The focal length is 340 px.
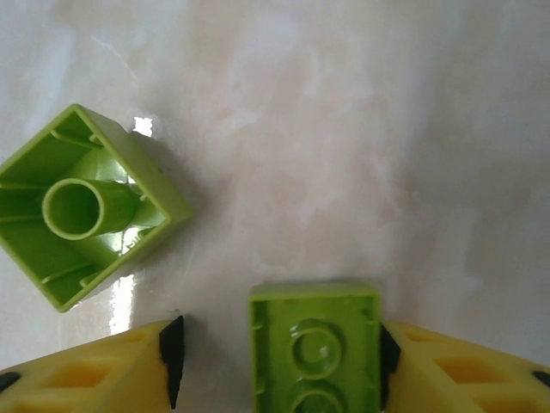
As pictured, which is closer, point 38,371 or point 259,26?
point 38,371

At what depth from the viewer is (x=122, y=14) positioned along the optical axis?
0.090 m

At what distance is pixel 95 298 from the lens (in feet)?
0.307

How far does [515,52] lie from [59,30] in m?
0.124

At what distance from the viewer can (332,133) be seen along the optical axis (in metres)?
0.092

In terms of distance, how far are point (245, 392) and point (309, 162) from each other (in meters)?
0.068

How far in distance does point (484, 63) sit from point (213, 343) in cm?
10.8

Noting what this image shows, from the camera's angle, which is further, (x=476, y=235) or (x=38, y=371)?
(x=476, y=235)

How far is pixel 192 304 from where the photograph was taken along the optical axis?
0.094 m

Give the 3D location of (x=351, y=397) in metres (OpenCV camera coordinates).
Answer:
(0.019, 0.047, 0.084)

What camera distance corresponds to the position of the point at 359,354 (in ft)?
0.276

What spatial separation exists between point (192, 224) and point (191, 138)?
0.023 meters

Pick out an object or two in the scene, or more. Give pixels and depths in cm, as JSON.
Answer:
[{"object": "lime green lego", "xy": [314, 344], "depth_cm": 8.4}]

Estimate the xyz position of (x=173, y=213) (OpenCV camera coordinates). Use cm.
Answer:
(-2.2, 0.1, 7.4)

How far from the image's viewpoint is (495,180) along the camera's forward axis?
94mm

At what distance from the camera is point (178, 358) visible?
0.091 m

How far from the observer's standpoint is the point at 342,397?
8.4 centimetres
